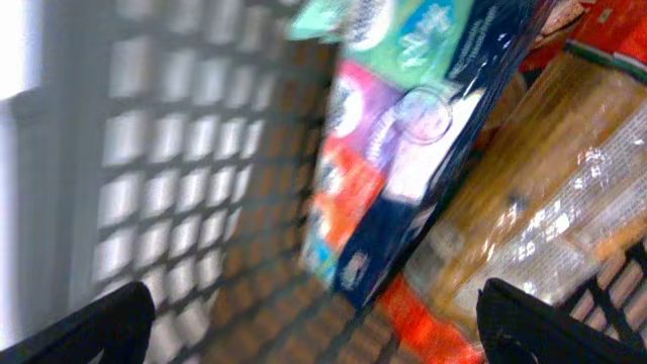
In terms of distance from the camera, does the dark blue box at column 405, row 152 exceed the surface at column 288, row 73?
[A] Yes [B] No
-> B
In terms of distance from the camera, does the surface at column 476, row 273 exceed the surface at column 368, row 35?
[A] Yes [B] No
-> A
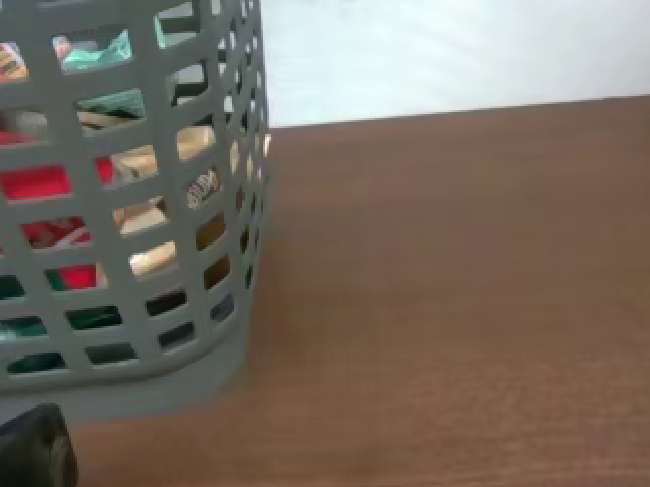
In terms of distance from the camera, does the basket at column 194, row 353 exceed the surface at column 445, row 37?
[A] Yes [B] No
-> B
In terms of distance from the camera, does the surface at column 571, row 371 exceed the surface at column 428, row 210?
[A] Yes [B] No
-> B
